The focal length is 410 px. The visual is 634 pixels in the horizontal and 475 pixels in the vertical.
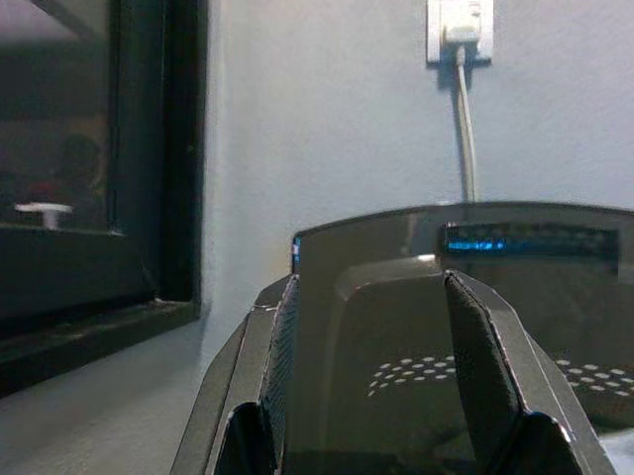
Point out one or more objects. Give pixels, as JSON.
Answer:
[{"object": "white cord", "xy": [461, 59]}, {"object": "dark window", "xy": [89, 158]}, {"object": "lid", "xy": [391, 317]}]

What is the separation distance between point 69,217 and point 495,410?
1.399ft

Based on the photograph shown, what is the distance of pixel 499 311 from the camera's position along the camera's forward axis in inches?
3.28

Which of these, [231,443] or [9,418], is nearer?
[231,443]

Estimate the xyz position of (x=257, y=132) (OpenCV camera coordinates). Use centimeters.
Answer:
(-9.1, -14.6, 56.5)

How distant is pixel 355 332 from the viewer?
15.37 inches

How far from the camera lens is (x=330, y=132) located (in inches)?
21.83

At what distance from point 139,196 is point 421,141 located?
364 mm

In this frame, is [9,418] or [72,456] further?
[72,456]

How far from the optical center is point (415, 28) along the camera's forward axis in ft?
1.771

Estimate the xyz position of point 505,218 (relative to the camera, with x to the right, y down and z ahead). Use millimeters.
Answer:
(175, -17, 384)

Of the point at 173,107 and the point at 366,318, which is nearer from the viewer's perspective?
the point at 366,318

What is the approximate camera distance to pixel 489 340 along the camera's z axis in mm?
78

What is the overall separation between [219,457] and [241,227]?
515 millimetres

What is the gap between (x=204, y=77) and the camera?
0.533m

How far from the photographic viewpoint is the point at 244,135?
566 millimetres

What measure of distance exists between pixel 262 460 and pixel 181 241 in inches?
18.56

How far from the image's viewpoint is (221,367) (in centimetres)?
7.6
